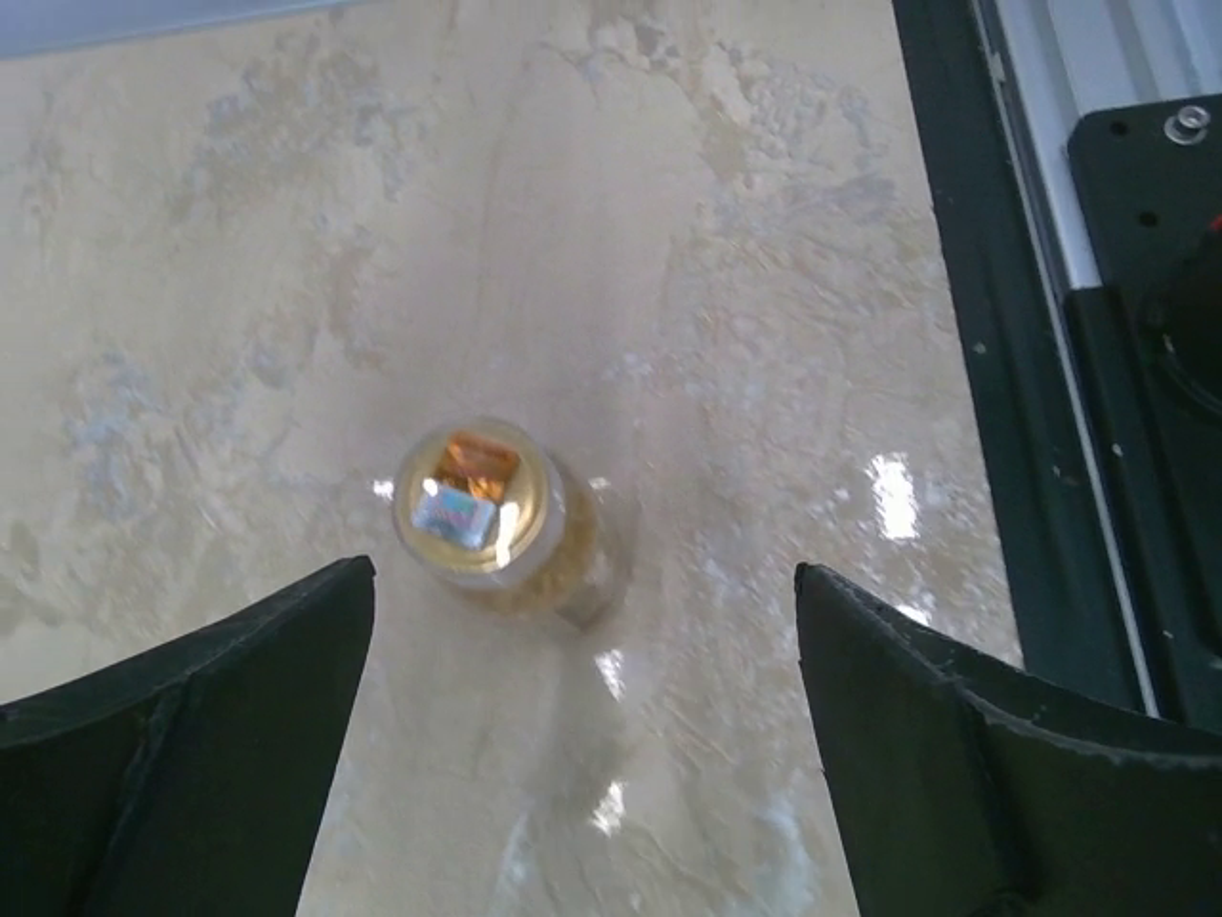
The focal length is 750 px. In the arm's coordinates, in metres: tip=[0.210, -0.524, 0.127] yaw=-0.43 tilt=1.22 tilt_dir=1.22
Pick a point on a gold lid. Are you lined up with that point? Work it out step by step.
Gold lid: at (524, 507)
Spot straight below the gripper: (659, 654)
Offset right in the picture ~ -0.017 m
Offset up in the picture ~ 0.022 m
Picture right, in the arm's axes = (cos(yaw), sin(yaw)) = (cos(-0.43), sin(-0.43)) = (0.909, -0.417)
Picture up, in the arm's axes = (-sin(yaw), cos(yaw)) = (0.417, 0.909)
Move = offset right * picture right + offset up * picture up = -0.017 * (0.909, -0.417) + 0.022 * (0.417, 0.909) = (-0.006, 0.027) m
Goal = tip + move = (0.210, -0.524) + (-0.006, 0.027) = (0.204, -0.497) m
Distance to move = sqrt((-0.006)**2 + 0.027**2) = 0.028 m
Lined up (within 0.02 m)? 0.028 >= 0.02, so no
